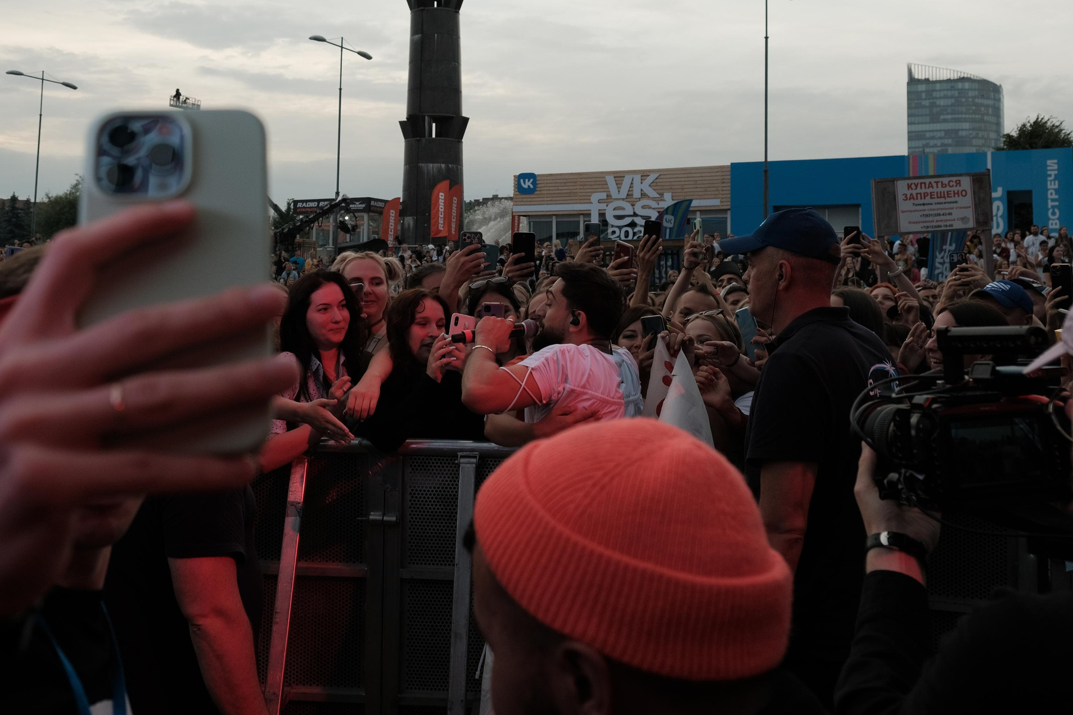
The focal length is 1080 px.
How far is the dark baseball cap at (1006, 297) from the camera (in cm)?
420.0
